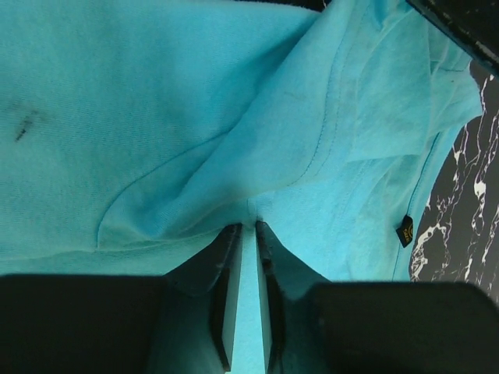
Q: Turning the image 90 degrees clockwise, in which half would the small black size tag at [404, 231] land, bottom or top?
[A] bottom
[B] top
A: [A] bottom
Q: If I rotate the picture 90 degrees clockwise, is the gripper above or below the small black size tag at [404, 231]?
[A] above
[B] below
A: [A] above
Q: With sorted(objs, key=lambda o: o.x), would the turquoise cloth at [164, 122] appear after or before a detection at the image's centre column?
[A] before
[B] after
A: [A] before
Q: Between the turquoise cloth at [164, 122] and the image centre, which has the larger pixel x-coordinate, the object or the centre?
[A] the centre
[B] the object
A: [A] the centre
